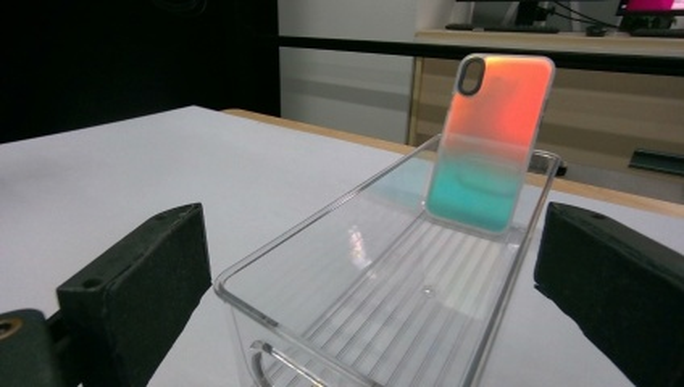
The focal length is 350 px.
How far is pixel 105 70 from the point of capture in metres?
1.239

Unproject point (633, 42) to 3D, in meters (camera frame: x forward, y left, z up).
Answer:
(1.021, -0.856, 0.441)

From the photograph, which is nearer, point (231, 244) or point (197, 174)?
point (231, 244)

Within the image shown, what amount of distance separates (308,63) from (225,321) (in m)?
1.706

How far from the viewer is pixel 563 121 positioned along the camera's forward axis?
124.1 cm

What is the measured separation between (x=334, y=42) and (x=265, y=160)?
0.980 m

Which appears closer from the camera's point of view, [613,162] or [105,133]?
[105,133]

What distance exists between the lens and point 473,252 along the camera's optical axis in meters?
0.276

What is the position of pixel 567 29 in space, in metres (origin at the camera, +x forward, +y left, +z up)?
(1.686, -1.095, 0.791)

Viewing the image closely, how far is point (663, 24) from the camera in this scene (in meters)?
1.302

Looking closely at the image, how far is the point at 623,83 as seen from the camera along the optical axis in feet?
3.611

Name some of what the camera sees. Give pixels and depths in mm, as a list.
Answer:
- tray (323, 234): 193 mm
- case (487, 141): 292 mm

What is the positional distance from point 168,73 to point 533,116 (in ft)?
4.886

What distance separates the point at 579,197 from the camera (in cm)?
36.8

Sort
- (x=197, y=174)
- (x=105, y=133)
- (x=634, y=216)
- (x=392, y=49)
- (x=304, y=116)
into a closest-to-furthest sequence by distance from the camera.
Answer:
(x=634, y=216) → (x=197, y=174) → (x=105, y=133) → (x=392, y=49) → (x=304, y=116)

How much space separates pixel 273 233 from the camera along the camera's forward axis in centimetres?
29.9

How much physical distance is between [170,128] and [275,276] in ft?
1.623

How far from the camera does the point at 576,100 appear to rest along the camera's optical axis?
1.192 m
